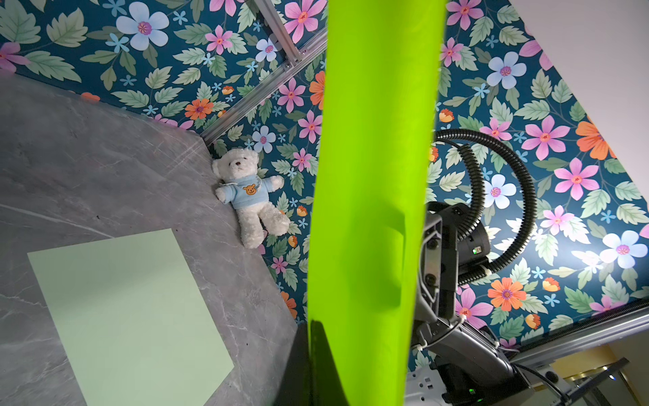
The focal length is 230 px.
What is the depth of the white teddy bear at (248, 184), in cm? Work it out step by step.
Real span ≈ 30.0 cm
Edge pixels: (229, 150), (276, 235)
Span in the image = √((276 − 229)² + (235 − 150)²) = 97 px
Distance = focal length × real span ÷ span in the image = 230 × 30.0 ÷ 97 = 71.1 cm
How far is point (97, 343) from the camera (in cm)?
30.5
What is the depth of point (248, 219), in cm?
70.8
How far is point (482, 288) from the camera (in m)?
0.649
